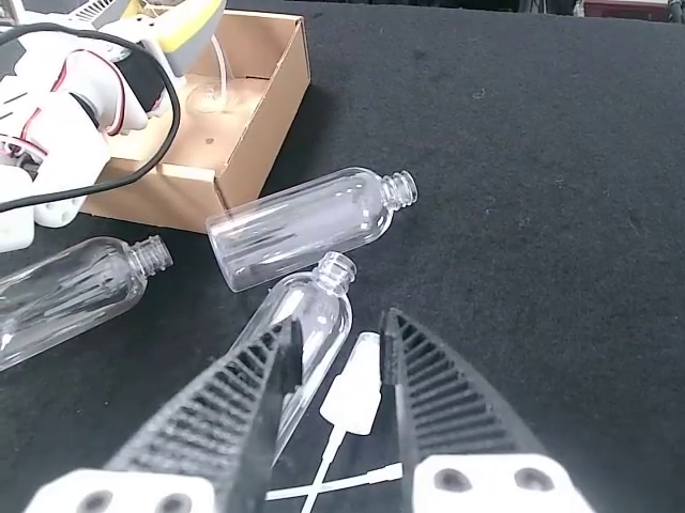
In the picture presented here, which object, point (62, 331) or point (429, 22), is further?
point (429, 22)

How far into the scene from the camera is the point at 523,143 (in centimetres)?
29.7

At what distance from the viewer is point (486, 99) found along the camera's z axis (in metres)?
0.320

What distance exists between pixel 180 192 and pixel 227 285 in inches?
2.12

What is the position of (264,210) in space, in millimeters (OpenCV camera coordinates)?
(-43, -24, 242)

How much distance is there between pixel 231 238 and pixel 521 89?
0.218 metres

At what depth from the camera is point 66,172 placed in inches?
7.76

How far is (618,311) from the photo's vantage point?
0.770ft

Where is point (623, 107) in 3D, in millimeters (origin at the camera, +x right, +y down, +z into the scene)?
(173, -95, 307)

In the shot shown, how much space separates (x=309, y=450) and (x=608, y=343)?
146mm

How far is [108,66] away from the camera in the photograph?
21.9cm

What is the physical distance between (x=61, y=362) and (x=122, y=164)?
0.340 feet

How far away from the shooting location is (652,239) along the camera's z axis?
25.4 centimetres

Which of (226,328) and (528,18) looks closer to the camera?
(226,328)

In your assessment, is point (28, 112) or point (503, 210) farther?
point (503, 210)

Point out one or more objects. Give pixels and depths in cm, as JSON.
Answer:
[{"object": "bottles", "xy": [308, 227], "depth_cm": 24.1}]

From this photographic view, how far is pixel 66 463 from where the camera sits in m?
0.214

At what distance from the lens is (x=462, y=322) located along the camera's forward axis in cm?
23.7
